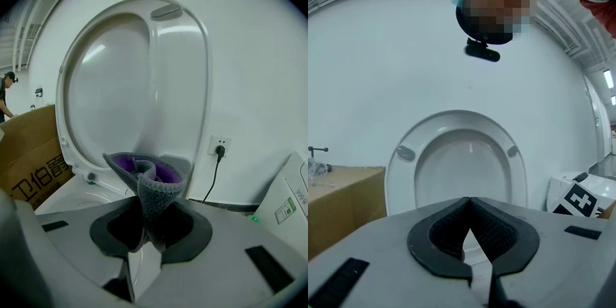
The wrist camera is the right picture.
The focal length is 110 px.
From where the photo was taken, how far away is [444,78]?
1.480 ft

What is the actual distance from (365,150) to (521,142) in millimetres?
779

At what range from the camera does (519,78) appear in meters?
0.59

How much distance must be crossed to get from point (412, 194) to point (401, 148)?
0.323 feet

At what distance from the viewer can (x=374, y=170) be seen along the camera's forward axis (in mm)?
334

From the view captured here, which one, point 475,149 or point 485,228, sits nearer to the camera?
point 485,228

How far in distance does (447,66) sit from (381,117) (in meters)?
0.41

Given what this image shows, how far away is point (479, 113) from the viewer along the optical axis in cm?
27.1

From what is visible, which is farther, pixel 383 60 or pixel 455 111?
pixel 383 60

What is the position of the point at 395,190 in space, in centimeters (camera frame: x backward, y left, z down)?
(-19.8, 13.6, 7.7)

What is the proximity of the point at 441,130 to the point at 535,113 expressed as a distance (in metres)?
0.70

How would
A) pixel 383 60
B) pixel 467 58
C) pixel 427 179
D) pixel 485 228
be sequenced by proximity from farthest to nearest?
1. pixel 467 58
2. pixel 383 60
3. pixel 427 179
4. pixel 485 228

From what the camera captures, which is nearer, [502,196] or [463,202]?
[463,202]

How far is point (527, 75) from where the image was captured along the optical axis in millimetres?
615

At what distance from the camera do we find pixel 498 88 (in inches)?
21.11

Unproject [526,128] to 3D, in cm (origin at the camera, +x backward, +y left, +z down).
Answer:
(-58.8, -39.7, -15.6)

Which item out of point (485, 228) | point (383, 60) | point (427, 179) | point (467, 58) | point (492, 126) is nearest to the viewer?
point (485, 228)

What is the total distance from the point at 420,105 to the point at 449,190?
37.5 centimetres

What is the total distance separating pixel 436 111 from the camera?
0.45 m

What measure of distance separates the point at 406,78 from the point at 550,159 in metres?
1.02

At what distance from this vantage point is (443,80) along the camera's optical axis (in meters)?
0.45

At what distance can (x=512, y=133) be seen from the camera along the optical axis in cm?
55.9

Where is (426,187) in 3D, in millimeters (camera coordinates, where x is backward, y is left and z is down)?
(-229, 77, 74)
